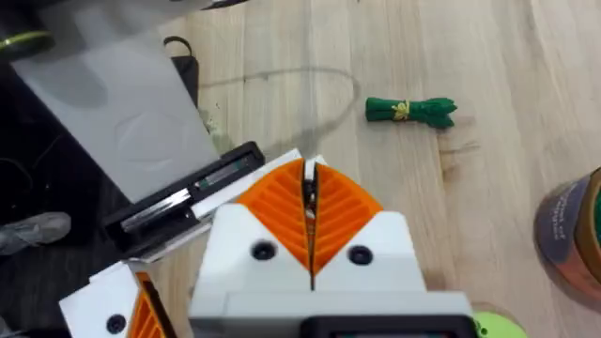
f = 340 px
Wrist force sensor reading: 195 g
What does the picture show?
A white gripper with orange ridged fingers is above a light wooden surface, with a green bundle tied in yellow, a round container at the right edge and white and black equipment on the left.
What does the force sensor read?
The wrist force sensor reads 195 g.
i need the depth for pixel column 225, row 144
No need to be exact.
417 millimetres
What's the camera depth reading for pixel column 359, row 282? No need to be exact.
104 millimetres
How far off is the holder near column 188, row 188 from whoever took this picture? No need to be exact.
198 millimetres
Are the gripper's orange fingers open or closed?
The orange fingers are closed, or very nearly so, with just a thin gap between them.
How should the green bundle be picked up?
Grip it gently across its middle, near the yellow tie, so that it stays together.
